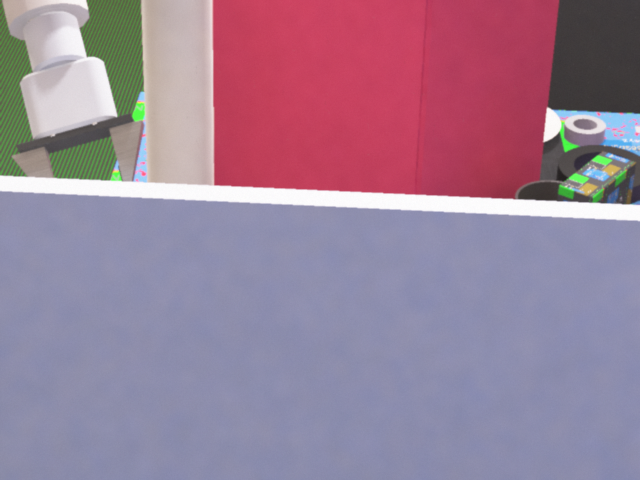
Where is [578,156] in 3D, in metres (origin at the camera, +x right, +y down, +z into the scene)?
(0.325, -0.105, 1.974)

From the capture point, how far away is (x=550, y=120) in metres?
2.077

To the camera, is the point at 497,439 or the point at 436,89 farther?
the point at 436,89

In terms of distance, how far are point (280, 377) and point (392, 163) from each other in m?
0.543

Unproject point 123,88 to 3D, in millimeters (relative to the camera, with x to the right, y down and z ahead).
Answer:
(-525, -405, 4191)

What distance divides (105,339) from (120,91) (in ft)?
10.156

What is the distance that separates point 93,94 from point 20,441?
0.897 ft

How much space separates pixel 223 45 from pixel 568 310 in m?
0.741

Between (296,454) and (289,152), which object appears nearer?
(296,454)

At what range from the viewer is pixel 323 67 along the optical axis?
1654 mm

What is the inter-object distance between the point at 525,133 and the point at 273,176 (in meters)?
0.293

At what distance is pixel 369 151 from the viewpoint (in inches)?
65.44

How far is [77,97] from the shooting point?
1.225 meters

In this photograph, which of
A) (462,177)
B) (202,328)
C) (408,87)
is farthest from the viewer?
(462,177)

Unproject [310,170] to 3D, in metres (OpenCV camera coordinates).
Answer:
(-0.010, -0.077, 1.730)

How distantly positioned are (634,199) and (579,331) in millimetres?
843

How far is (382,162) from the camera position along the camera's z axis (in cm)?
165.7

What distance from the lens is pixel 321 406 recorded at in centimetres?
115.9

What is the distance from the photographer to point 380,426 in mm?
1166

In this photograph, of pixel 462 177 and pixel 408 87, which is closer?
pixel 408 87

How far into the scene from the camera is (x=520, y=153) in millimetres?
1802

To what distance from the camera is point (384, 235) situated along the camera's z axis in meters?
1.079

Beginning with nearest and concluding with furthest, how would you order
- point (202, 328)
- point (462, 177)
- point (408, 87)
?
point (202, 328) → point (408, 87) → point (462, 177)
